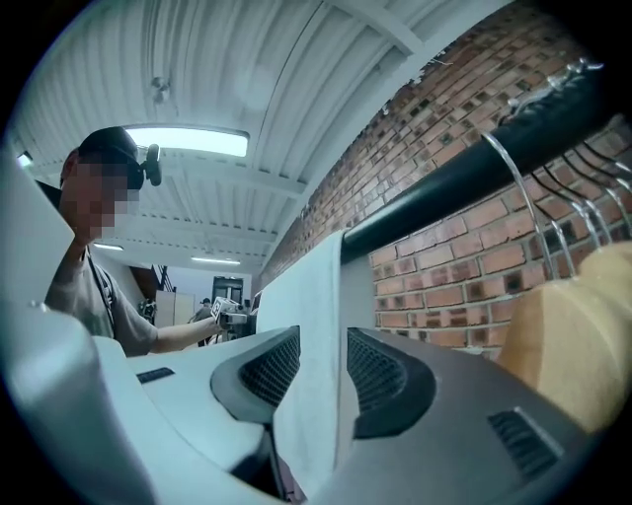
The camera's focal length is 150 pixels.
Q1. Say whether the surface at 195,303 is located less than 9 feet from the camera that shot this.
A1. nope

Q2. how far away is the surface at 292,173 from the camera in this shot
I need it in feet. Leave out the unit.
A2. 5.2

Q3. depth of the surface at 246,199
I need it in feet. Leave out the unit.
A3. 6.4

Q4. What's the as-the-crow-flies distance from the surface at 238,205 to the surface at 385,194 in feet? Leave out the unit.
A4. 7.1

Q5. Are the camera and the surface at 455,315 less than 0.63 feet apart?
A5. nope

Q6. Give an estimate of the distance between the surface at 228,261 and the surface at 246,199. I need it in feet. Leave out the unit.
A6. 6.4

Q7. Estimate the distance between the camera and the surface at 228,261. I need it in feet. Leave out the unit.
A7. 10.6

